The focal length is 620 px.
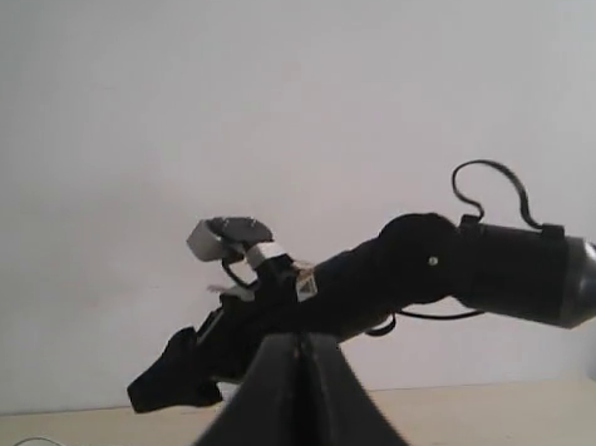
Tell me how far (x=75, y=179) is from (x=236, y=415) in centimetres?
62.4

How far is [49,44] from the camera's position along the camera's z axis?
620 millimetres

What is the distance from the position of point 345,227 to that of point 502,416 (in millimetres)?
352

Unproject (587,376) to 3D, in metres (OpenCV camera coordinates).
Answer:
(0.500, 0.265, 1.078)

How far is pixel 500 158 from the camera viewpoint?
865mm

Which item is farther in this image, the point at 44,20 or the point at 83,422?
the point at 83,422

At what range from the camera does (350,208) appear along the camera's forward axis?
79.6 cm

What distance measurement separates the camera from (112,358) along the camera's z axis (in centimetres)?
72.5

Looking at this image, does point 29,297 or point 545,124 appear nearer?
point 29,297

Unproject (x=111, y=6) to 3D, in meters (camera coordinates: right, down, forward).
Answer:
(-0.191, -0.221, 0.631)

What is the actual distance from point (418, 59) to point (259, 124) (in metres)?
0.224

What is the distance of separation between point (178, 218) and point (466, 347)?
0.486 m

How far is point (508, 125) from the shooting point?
33.65 inches

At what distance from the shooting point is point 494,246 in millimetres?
405

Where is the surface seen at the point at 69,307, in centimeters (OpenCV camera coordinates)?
(-25.4, 9.4, 69.1)

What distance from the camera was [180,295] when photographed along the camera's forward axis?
0.738m

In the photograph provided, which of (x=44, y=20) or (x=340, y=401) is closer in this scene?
(x=340, y=401)

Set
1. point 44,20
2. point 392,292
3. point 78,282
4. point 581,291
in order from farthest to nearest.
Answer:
point 78,282 > point 44,20 > point 392,292 > point 581,291

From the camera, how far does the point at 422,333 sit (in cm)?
88.9

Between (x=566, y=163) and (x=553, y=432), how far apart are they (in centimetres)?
38.1

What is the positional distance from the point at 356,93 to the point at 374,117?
3.9 centimetres

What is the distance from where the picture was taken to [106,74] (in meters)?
0.647

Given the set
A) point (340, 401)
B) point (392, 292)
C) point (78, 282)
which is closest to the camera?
point (340, 401)
